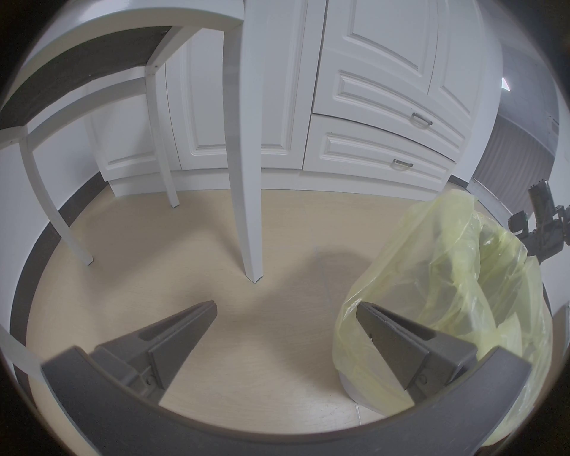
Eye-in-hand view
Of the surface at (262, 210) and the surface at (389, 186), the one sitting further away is the surface at (389, 186).
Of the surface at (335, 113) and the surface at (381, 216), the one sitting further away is the surface at (381, 216).
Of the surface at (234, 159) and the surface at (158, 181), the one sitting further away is the surface at (158, 181).
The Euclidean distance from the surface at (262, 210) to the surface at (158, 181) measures 41.5 cm.
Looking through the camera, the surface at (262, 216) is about 43.3 cm away.
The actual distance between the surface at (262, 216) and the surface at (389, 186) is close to 54.8 cm.
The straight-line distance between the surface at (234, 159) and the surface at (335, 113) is 39.8 cm.
